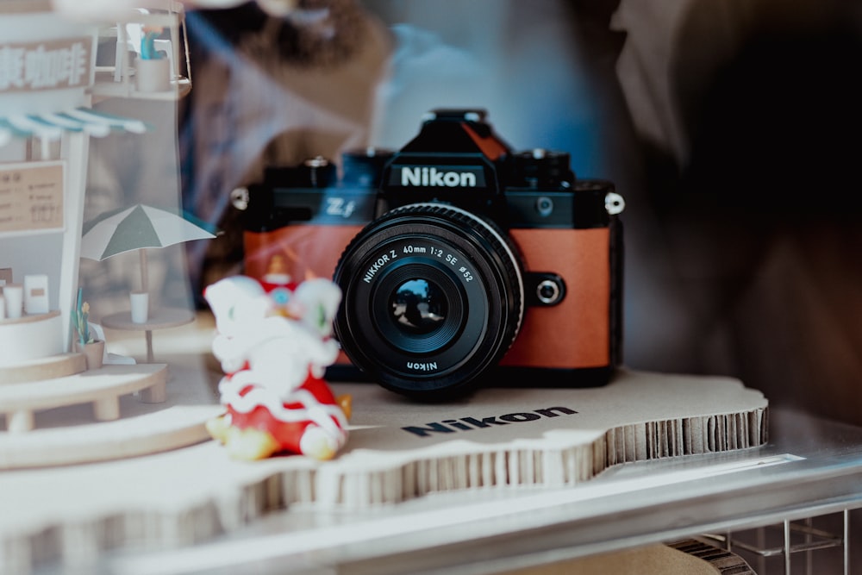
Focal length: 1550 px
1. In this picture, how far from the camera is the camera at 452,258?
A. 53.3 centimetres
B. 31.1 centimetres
A
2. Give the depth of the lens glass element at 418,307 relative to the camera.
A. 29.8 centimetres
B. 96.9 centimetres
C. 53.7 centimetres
C
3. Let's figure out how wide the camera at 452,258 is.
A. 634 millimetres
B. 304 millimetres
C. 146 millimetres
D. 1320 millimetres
C
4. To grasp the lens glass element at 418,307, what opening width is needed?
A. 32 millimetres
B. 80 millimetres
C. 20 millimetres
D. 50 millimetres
C
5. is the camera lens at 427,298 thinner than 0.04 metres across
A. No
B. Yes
A
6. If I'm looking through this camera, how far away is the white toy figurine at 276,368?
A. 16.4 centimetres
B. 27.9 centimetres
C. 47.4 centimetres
C
